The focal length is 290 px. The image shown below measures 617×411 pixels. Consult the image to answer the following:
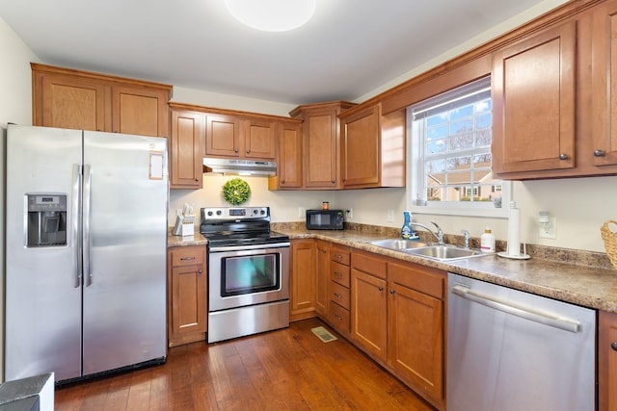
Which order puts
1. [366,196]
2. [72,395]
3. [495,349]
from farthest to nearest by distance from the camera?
[366,196], [72,395], [495,349]

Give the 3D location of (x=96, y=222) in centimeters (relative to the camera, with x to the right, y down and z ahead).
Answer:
(-146, 12, 201)

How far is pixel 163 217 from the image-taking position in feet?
7.24

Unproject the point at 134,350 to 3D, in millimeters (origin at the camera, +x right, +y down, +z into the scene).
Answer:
(-1288, 1077, 2150)

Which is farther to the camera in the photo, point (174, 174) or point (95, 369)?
point (174, 174)

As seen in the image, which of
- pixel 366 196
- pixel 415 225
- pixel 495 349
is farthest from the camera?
pixel 366 196

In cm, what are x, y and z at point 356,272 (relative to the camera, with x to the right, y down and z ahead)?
(39, 56, 240)

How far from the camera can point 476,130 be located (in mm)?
2219

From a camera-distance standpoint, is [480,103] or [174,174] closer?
[480,103]

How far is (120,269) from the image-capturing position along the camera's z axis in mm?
2084

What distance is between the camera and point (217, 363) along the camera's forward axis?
2.25 m

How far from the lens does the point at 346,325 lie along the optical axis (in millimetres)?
2533

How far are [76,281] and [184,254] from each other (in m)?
0.74

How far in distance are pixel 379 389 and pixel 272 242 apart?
1.48 m

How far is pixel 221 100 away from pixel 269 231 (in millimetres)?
1576

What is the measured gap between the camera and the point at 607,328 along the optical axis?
1.05 m

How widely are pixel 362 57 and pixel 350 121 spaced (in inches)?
28.3

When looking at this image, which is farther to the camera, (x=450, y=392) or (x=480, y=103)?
(x=480, y=103)

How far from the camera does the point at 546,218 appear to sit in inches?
67.5

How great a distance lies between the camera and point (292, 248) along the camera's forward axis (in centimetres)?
292

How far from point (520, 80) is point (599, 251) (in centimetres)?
100

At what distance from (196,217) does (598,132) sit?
10.4 ft

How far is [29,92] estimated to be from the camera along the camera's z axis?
225 cm
